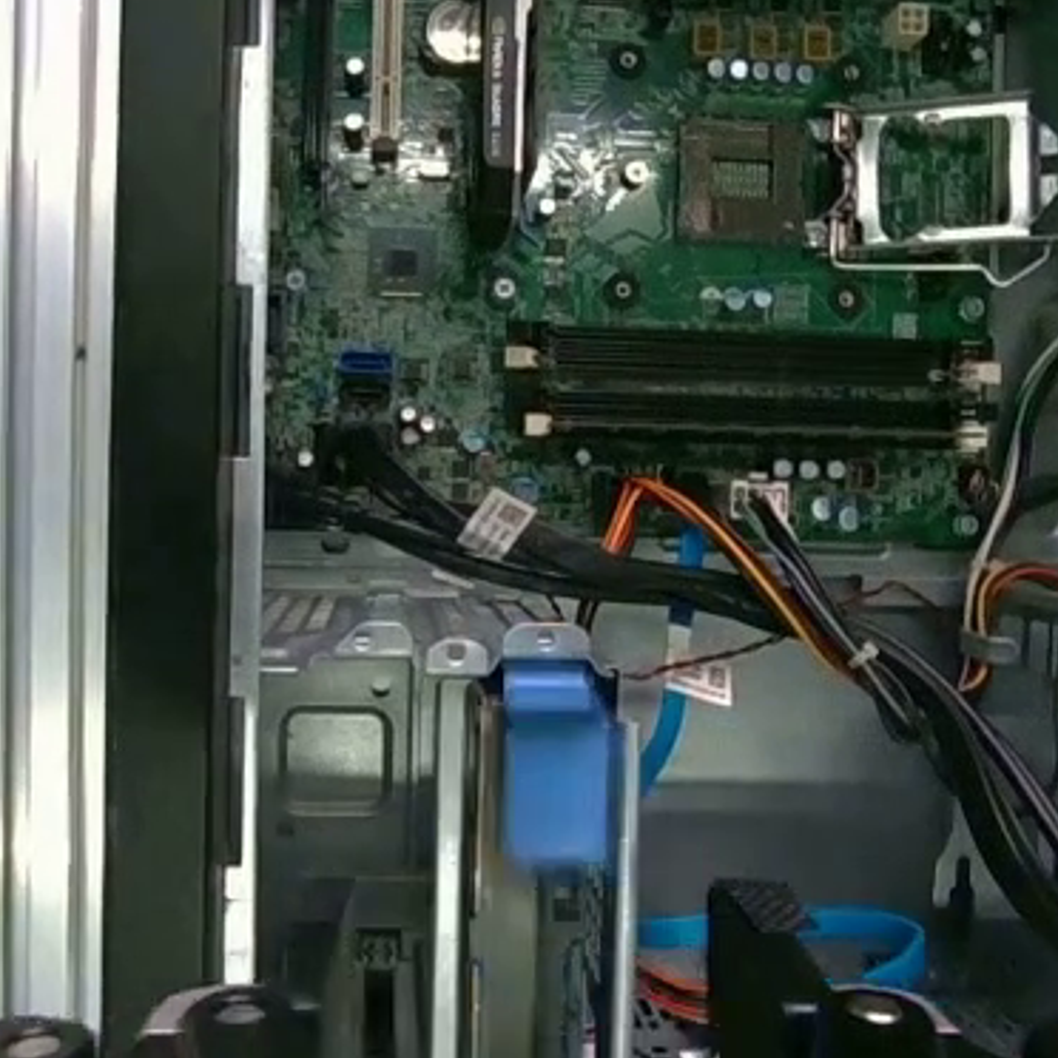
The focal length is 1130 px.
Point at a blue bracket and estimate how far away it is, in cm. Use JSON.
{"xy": [561, 735], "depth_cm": 22.6}
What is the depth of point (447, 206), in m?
0.364
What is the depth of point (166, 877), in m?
0.204
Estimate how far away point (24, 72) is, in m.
0.373
